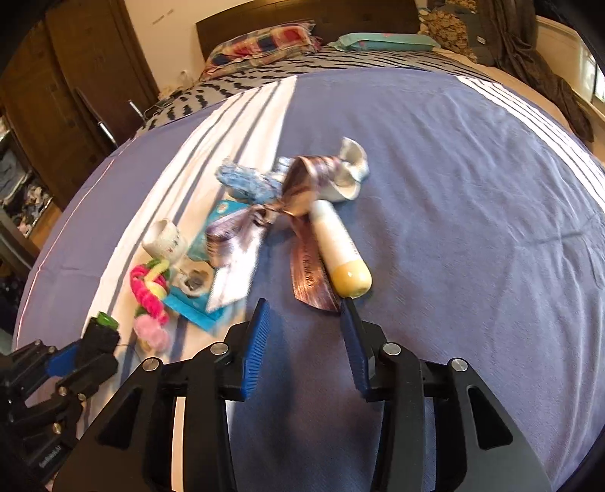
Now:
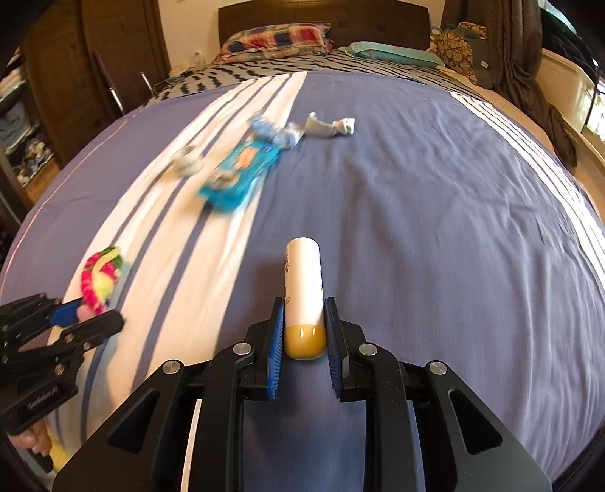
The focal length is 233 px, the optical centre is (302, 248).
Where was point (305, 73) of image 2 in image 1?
[295, 77]
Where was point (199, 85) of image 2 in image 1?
[185, 108]
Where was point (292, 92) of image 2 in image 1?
[281, 104]
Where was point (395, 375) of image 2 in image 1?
on the gripper
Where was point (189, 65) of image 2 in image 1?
[177, 85]
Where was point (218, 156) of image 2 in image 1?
[194, 217]
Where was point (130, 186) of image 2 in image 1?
[110, 257]
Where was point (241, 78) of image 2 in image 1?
[227, 94]
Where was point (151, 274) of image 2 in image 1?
hidden
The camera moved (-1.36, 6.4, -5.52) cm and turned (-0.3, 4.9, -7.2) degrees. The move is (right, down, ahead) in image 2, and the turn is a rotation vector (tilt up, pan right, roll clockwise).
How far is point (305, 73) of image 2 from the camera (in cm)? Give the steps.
Same point in image 1: (295, 77)
Lens distortion: too large to triangulate
Depth by eye ≈ 54.8 cm
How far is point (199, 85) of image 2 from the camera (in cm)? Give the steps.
Same point in image 1: (185, 108)
Lens distortion: too large to triangulate
Depth by eye ≈ 69.0 cm
